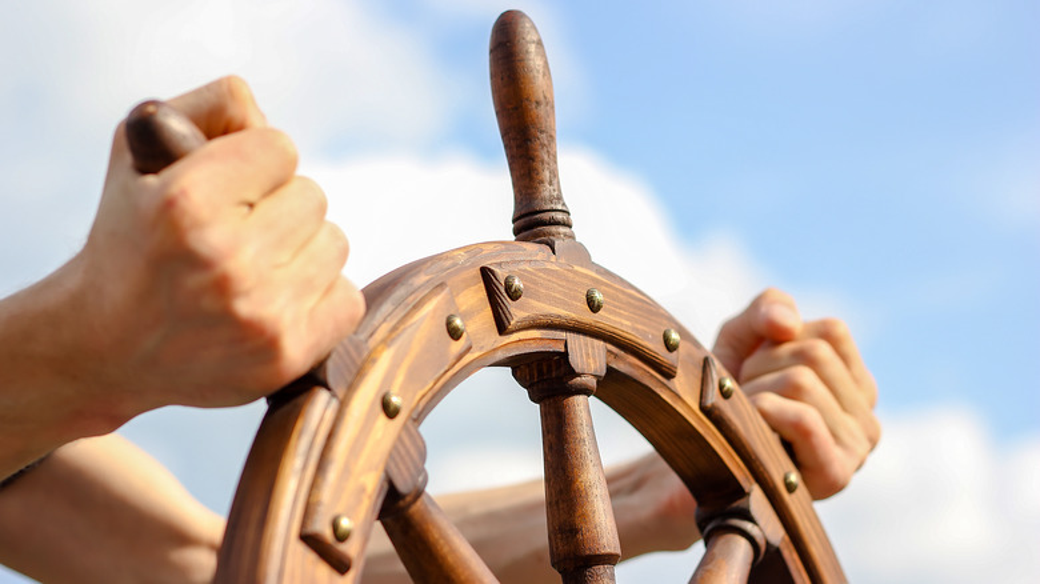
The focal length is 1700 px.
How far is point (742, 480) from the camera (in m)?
0.99
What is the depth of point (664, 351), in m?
0.94
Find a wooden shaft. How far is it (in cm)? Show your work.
Location: (528, 128)
Endpoints: (510, 11), (544, 238)
Size in pixels = √((544 - 510)² + (238 - 11)²) = 230 px
Actual size ≈ 12.5 cm
Distance from the camera = focal length × actual size / size in pixels = 1700 × 12.5 / 230 = 92.4 cm
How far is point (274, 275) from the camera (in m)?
0.69
